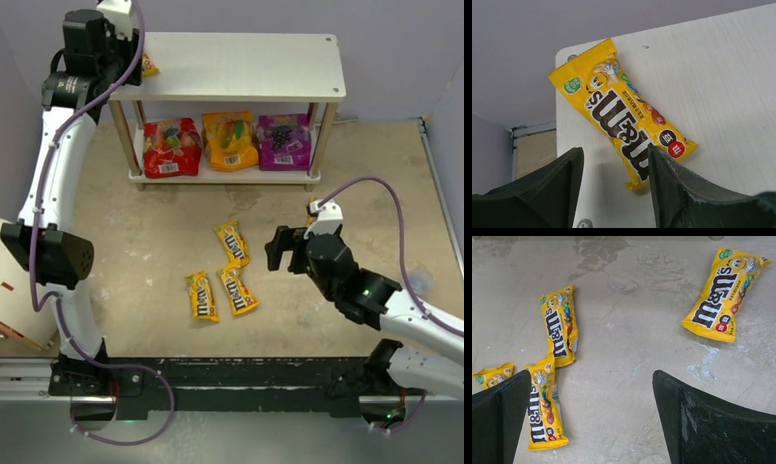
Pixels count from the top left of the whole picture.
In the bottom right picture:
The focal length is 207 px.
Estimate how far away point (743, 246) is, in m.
0.285
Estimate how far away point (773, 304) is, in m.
0.259
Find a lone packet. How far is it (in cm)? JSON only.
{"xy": [721, 296], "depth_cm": 25.2}
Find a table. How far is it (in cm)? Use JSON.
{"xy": [627, 330], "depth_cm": 30.3}
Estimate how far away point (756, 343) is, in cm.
25.4
